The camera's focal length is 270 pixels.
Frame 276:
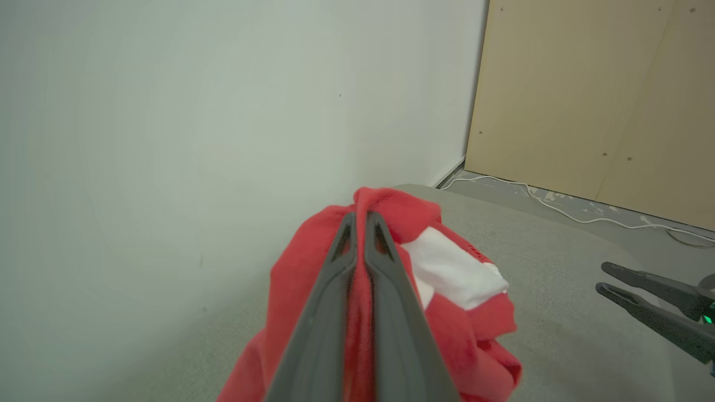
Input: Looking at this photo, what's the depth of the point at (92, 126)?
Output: 29.8 cm
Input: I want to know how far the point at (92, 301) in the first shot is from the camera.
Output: 34.7 cm
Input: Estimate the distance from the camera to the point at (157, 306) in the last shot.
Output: 42.0 cm
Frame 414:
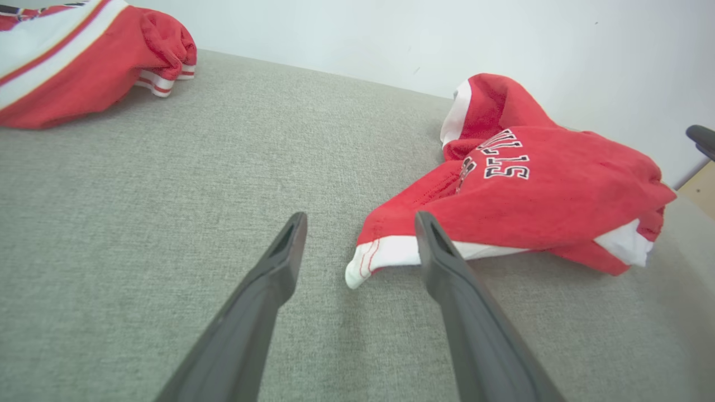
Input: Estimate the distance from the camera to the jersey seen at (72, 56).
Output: 16.2 cm
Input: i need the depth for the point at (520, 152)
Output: 15.6 cm
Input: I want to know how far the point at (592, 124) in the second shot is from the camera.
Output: 73.1 cm
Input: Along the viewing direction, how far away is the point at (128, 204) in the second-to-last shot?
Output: 36.0 cm
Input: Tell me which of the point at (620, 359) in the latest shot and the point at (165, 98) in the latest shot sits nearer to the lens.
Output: the point at (620, 359) in the latest shot
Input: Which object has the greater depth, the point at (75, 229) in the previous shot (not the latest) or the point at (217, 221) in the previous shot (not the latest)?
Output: the point at (217, 221) in the previous shot (not the latest)
